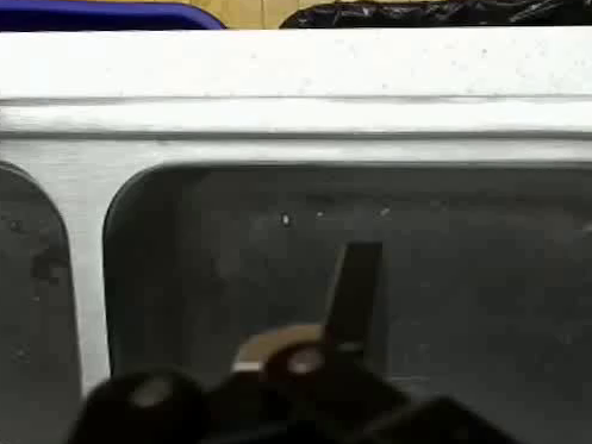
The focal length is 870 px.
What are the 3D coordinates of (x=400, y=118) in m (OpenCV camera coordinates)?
(0.056, -0.055, 0.459)

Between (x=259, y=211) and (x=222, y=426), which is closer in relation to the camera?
(x=222, y=426)

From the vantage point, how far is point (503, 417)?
0.65 m

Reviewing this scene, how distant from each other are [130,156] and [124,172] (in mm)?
12

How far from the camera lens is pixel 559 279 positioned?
24.03 inches

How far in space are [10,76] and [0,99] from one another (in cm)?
1.4

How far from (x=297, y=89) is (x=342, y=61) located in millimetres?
30

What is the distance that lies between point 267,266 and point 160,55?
216 mm

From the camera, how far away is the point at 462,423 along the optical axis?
0.10 m

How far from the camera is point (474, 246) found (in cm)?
62.4

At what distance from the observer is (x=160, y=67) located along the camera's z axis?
0.50 metres

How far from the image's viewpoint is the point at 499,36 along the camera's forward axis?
0.44 metres

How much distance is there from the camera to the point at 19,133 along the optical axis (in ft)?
1.81

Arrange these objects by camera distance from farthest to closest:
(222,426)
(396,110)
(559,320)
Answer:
(559,320)
(396,110)
(222,426)

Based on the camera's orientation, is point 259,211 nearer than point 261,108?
No

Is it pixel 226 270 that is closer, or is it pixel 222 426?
pixel 222 426

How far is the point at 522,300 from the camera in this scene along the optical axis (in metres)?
0.62

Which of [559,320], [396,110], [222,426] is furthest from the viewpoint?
[559,320]

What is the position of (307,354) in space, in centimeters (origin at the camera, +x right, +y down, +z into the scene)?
(0.2, 1.8, 12.0)

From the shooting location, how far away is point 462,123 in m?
0.45

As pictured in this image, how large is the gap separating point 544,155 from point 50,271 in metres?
0.41

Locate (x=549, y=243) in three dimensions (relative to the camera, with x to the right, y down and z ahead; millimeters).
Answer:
(180, 16, 604)

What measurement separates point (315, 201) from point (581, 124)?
0.831 ft
